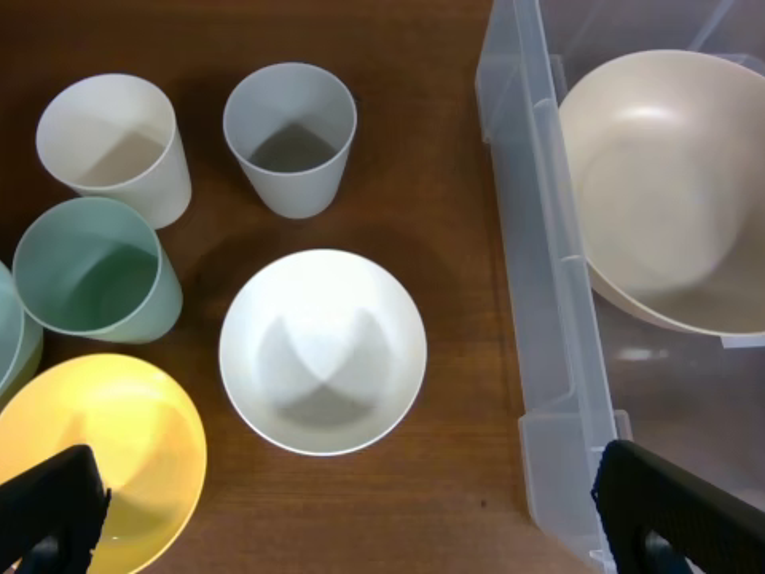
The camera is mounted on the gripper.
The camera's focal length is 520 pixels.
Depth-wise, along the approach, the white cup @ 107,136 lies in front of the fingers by 11 inches.
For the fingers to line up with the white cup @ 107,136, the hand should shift 6 inches left.
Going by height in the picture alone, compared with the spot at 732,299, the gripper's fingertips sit lower.
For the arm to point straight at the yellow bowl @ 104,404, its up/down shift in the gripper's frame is 5 inches down.
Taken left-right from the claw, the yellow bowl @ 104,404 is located 6 inches left.
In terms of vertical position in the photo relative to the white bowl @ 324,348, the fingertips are further down.
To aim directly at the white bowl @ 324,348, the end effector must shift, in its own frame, down.
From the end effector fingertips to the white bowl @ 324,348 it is 10 inches.
